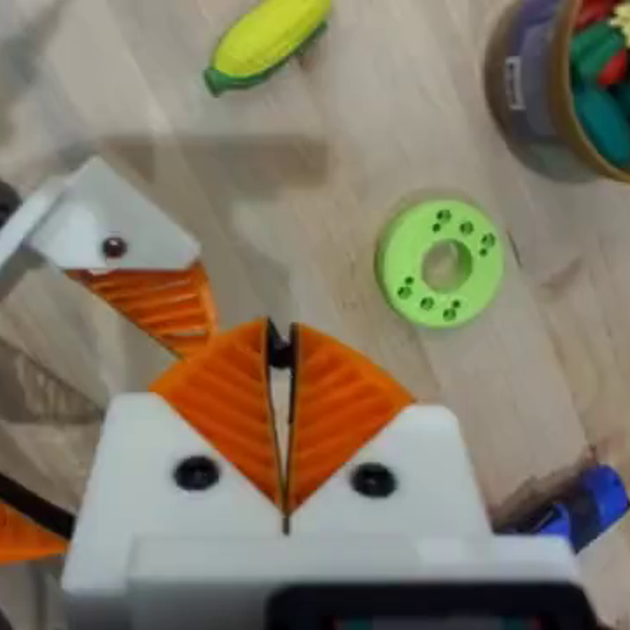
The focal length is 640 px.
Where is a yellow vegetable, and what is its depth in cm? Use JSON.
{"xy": [273, 46], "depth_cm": 37.4}
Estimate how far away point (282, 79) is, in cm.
40.8
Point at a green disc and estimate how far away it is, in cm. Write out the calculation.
Pixel: (441, 224)
Opposite edges: (377, 263), (503, 263)
Apparent span = 503 - 377 = 126 px
Physical span ≈ 9.0 cm
Depth = focal length · physical span / apparent span = 640 · 9.0 / 126 = 45.7 cm
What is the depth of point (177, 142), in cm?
40.5
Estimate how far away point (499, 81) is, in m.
0.414
